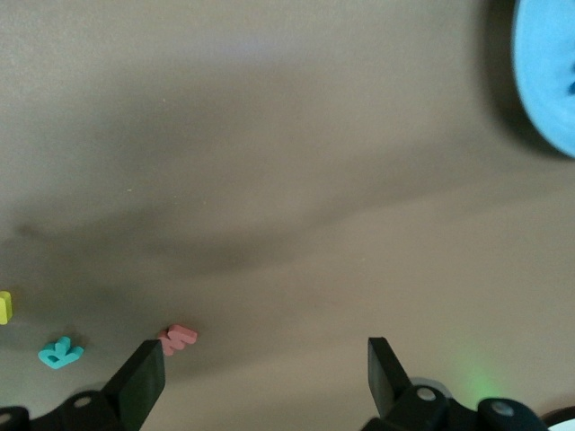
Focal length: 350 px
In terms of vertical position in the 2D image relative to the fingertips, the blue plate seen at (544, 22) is further up.
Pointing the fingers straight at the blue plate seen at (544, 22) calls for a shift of 15.3cm right and 16.3cm up.
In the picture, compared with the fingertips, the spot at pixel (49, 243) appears higher.
